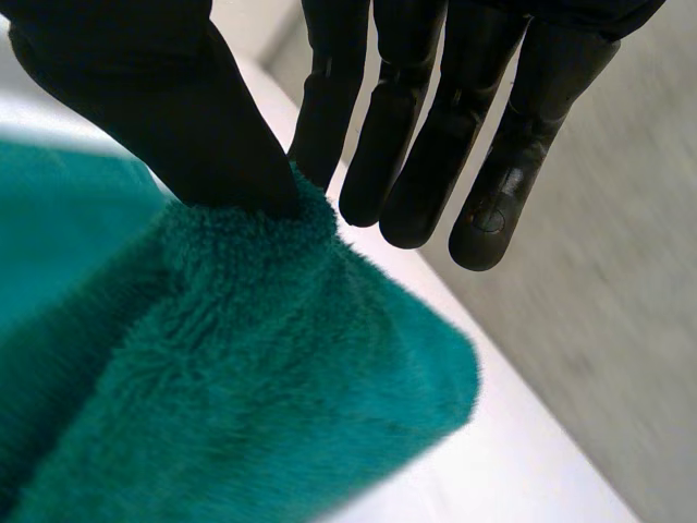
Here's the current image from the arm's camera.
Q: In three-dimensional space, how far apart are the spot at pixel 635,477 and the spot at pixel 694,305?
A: Approx. 25 centimetres
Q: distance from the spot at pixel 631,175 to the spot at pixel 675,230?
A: Approx. 8 centimetres
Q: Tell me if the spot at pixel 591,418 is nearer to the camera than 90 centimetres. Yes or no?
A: Yes
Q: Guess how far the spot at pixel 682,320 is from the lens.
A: Approx. 50 centimetres
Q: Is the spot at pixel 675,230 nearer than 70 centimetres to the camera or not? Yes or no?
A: Yes
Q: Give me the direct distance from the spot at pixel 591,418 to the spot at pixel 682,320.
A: Approx. 19 centimetres
